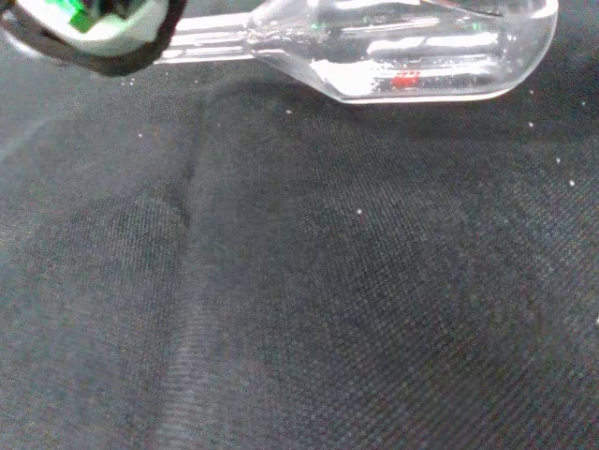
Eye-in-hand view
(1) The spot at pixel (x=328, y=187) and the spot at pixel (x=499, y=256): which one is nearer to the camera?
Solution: the spot at pixel (x=499, y=256)
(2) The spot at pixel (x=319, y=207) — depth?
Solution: roughly 17.4 centimeters
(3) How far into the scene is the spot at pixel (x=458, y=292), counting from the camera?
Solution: roughly 14.7 centimeters
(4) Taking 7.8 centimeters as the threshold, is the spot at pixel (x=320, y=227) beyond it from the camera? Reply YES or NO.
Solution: YES
